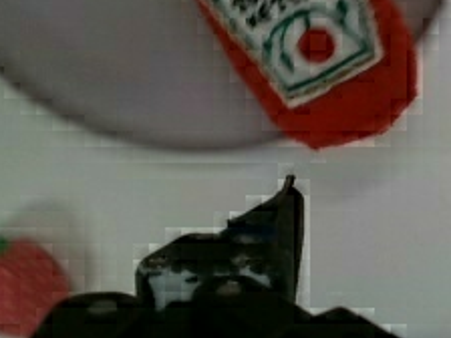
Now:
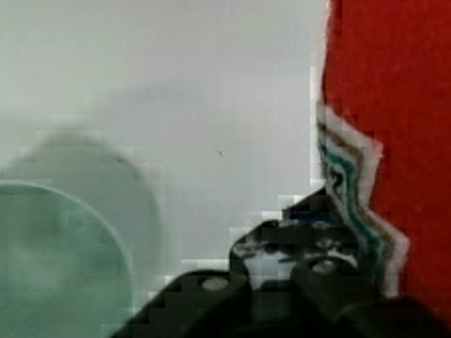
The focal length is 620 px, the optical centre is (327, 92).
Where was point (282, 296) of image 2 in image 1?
on the gripper
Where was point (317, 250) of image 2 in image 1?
on the gripper
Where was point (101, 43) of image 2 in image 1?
out of view
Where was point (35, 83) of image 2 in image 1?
out of view
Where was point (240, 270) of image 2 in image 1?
on the gripper
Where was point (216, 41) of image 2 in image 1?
out of view
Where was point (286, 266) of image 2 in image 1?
on the gripper
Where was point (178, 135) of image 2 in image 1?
out of view
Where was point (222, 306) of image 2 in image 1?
on the gripper
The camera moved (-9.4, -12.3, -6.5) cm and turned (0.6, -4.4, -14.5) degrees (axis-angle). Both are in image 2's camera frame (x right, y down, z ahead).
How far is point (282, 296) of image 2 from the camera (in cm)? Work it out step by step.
In image 1: it moves with the camera, so can't triangulate
Depth by eye ≈ 10.7 cm
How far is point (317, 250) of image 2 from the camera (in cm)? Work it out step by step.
In image 1: it moves with the camera, so can't triangulate
Depth by eye ≈ 11.6 cm
